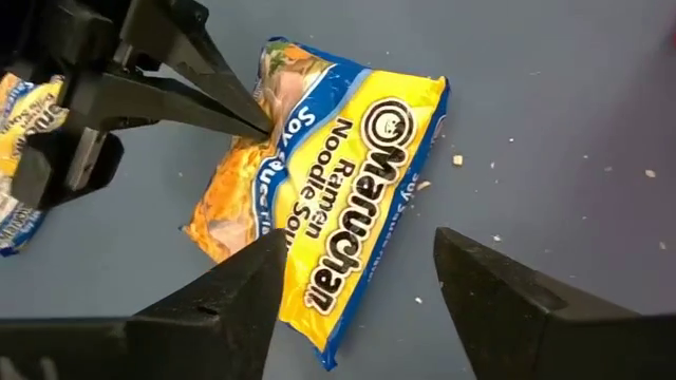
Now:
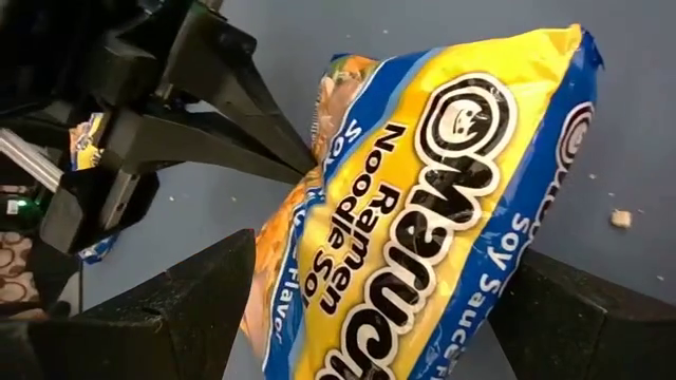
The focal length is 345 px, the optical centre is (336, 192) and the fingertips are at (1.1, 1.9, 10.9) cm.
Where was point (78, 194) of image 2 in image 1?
[46, 152]
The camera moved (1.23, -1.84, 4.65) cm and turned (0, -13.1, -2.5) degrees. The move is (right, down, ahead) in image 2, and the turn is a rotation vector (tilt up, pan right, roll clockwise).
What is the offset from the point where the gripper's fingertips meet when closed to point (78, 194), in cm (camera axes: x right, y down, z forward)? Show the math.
In image 1: (46, 152)
Lens distortion: small
With the camera's turn undone = (46, 152) rotated by (0, 13.1, 2.5) degrees = (162, 148)
Parallax in x = 162 - 78 = 84 px
Pixels from centre = 162 - 336 = -174 px
Depth = (focal length × move right - pixels from centre × move ahead) / parallax = (345 × 1.23 - (-174) × 4.65) / 84 = (424.35 - (-809.1)) / 84 = 1233.45 / 84 = 14.7 cm
Right of the camera ≈ -11.2 cm
Down from the camera ≈ 0.1 cm
From the fingertips = (right, down, depth) - fingertips = (-11.2, 0.1, 14.7) - (1.1, 1.9, 10.9) = (-12.3, -1.8, 3.8) cm
Is that point where the fingertips would close? no
